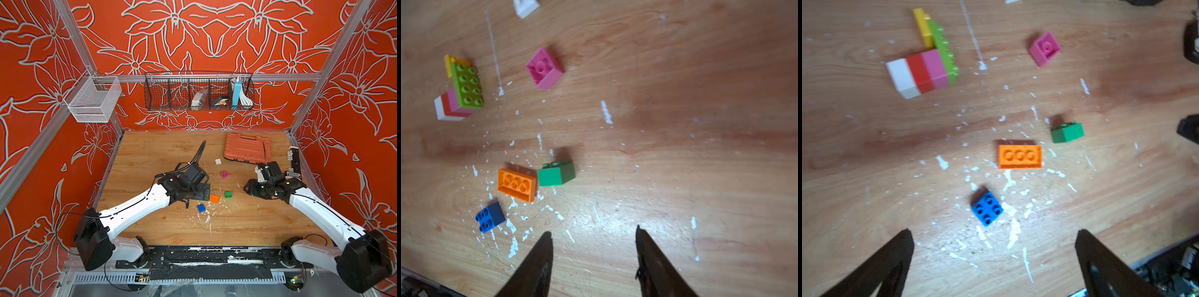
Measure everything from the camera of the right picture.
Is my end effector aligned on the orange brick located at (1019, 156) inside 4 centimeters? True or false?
False

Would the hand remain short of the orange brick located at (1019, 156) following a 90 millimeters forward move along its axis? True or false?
True

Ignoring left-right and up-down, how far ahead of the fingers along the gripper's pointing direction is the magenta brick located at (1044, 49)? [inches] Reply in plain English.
Along where the gripper points, the separation between its tips and the magenta brick located at (1044, 49) is 8.4 inches.

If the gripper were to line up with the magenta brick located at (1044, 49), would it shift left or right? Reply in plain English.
For alignment with the magenta brick located at (1044, 49), the direction of travel is right.

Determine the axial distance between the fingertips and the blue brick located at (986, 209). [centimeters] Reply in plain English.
Counting only the direction the gripper points, the blue brick located at (986, 209) is ahead of the jaw tips by 9.3 centimeters.

